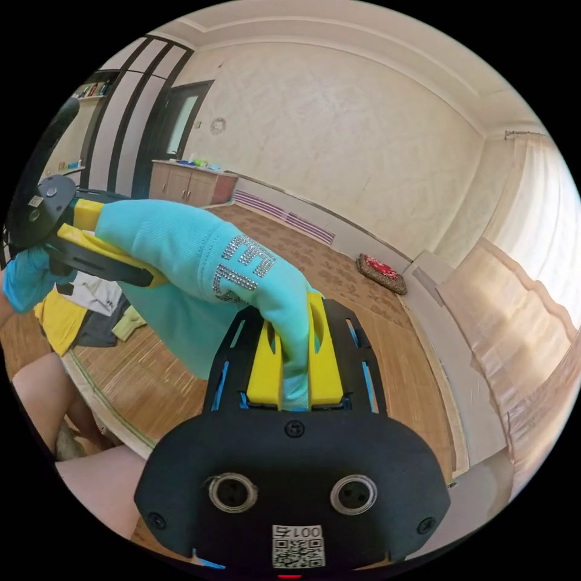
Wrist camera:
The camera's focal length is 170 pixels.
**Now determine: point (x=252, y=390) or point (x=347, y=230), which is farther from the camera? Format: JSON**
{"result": "point (x=347, y=230)"}

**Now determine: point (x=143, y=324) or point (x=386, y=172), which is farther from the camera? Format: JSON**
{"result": "point (x=386, y=172)"}

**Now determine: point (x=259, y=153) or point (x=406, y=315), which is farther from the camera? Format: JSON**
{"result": "point (x=259, y=153)"}

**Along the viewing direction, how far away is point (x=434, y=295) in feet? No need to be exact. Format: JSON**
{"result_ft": 4}

